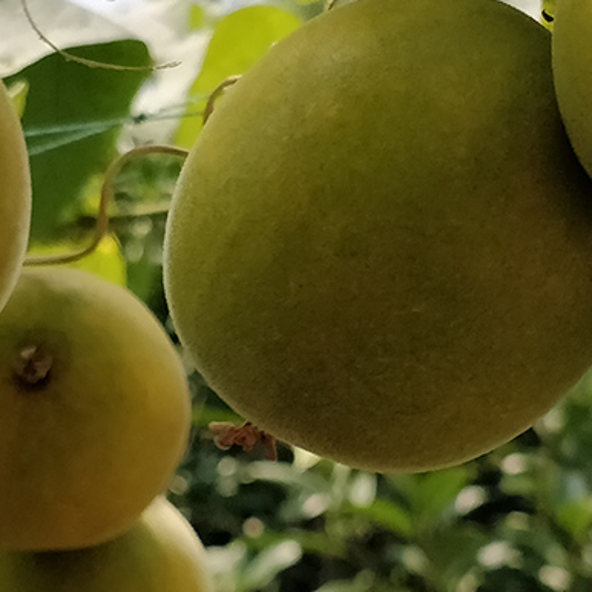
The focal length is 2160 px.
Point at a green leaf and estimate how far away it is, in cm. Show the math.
Pixel: (77, 124)
Edge pixels: (37, 241), (103, 45)
Apparent size = √((103 − 37)² + (241 − 45)²) = 207 px
Physical size ≈ 6.0 cm
Depth = focal length × physical size ÷ apparent size = 2160 × 6.0 ÷ 207 = 62.6 cm
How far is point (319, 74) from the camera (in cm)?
39.8
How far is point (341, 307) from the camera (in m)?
0.393
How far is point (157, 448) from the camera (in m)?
0.582
